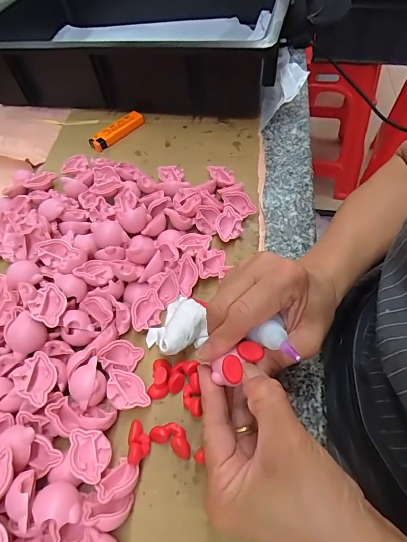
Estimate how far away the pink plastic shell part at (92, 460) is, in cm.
23.8
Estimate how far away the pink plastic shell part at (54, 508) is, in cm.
21.7
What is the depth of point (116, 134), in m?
0.46
